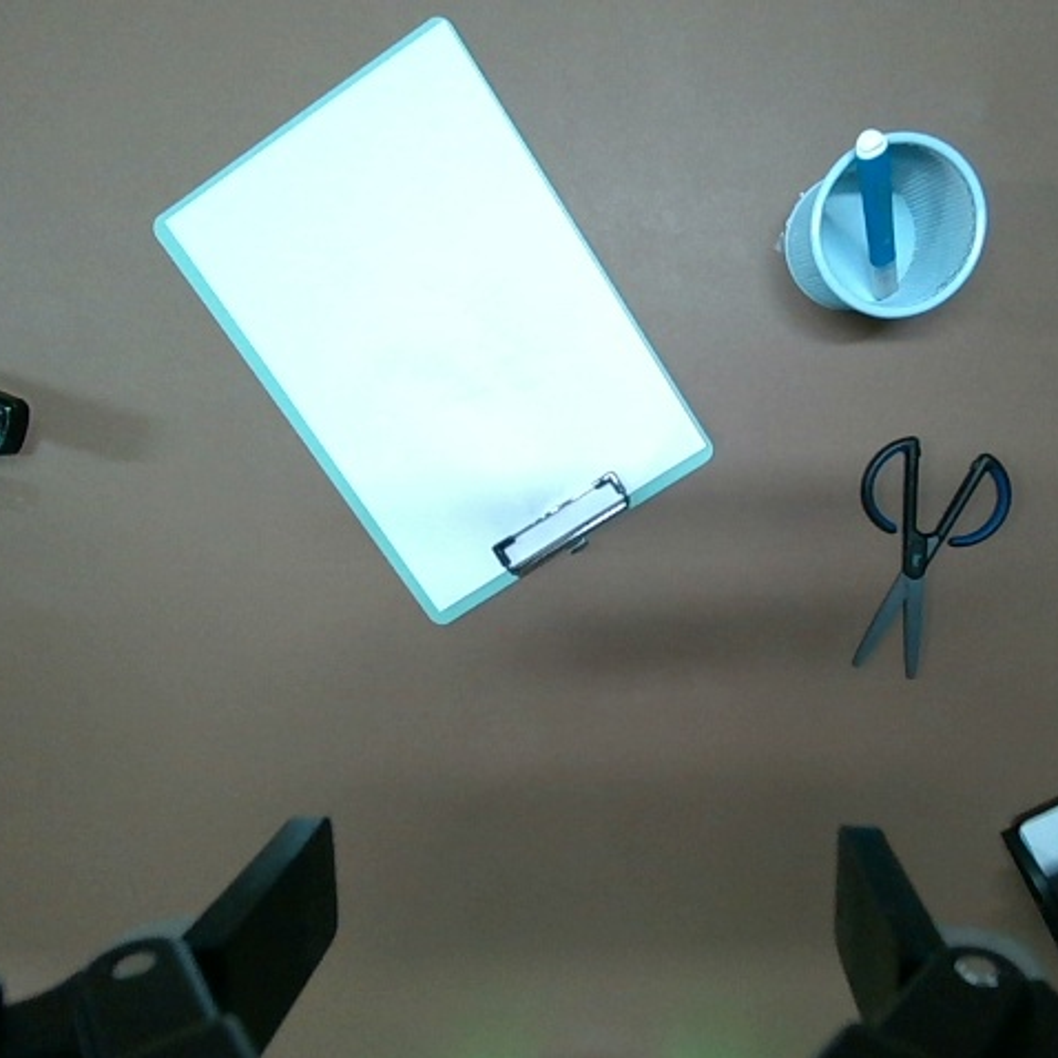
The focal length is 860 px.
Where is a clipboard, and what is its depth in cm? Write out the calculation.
Position in the image: (426, 313)
Edges: (295, 118), (578, 541)
Apparent span = √((578 − 295)² + (541 − 118)²) = 509 px
Physical span ≈ 30.9 cm
Depth = focal length × physical span ÷ apparent span = 860 × 30.9 ÷ 509 = 52.2 cm
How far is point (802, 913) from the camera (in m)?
0.628
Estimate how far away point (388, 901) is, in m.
0.627
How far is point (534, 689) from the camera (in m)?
0.591
